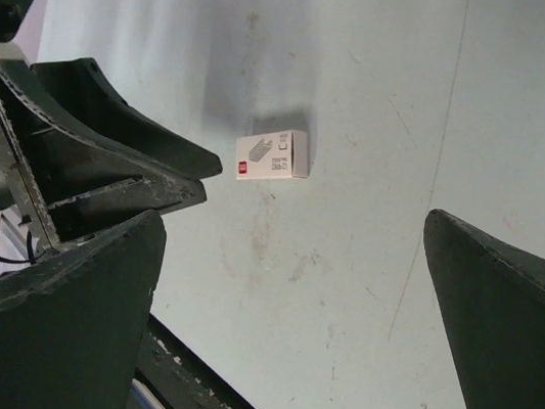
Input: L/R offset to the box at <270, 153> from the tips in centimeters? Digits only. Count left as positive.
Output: 1.5
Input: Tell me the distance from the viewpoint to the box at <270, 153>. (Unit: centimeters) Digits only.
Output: 28.7
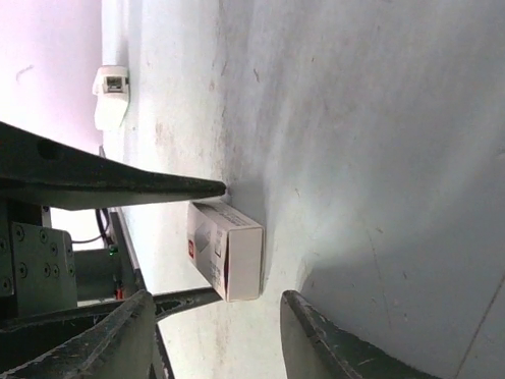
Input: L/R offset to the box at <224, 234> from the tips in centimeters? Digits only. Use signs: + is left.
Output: -0.3
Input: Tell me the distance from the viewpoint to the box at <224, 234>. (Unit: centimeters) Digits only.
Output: 16.8
